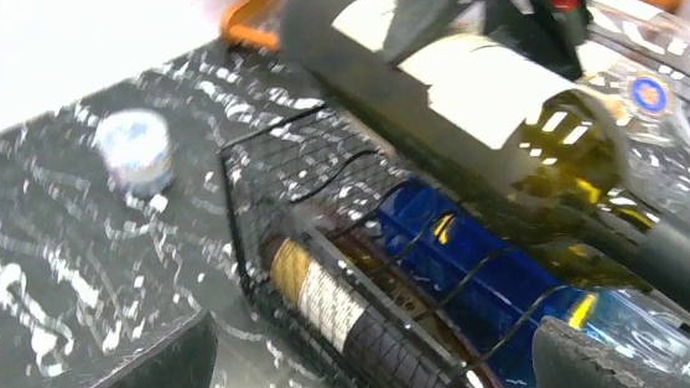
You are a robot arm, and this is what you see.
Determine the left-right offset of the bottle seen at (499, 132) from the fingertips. 0.051 m to the right
